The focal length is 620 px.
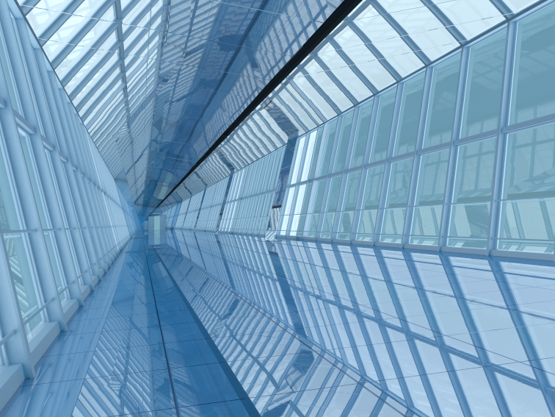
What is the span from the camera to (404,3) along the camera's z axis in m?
8.54

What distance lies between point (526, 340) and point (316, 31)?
6127 mm

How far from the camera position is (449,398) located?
353cm

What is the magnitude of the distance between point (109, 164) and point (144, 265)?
9.87 meters

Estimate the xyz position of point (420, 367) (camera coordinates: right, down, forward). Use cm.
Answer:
(86, 90, 420)

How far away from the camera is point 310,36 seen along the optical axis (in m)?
9.42

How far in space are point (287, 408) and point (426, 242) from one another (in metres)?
32.5

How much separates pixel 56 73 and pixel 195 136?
25.3ft

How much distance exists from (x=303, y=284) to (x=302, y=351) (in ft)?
14.3

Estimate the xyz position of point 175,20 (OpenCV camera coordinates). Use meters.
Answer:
(-1.64, -2.87, 9.52)

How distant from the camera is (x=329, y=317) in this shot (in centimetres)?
633

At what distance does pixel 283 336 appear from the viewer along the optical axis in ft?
18.2

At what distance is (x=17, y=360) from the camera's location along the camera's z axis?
470 centimetres

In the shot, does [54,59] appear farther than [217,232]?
No

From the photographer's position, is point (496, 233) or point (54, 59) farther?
point (54, 59)

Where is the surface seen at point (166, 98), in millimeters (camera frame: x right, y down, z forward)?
(-2856, -2711, 15911)

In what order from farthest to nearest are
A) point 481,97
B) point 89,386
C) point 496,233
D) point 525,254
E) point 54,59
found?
point 481,97, point 54,59, point 496,233, point 525,254, point 89,386

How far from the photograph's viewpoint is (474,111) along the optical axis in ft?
127

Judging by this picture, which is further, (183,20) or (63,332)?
(183,20)

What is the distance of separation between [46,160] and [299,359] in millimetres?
5248

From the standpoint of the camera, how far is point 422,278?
903cm

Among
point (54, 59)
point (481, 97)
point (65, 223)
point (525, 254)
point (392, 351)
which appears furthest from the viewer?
point (481, 97)

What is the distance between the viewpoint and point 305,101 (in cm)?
1703
